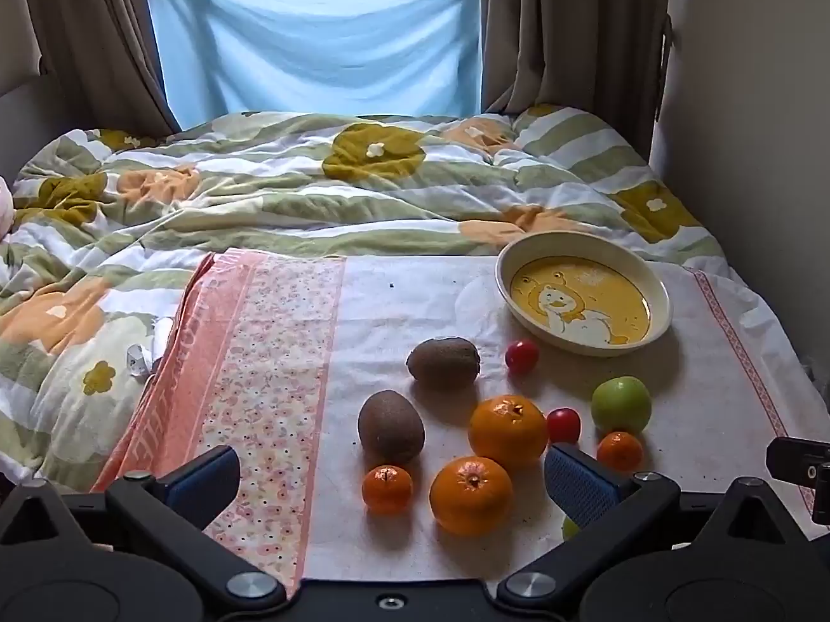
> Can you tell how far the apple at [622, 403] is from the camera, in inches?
13.9 in
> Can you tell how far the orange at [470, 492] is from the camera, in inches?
12.1 in
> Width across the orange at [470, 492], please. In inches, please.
2.3 in
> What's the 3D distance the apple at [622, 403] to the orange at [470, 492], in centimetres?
15.1 cm
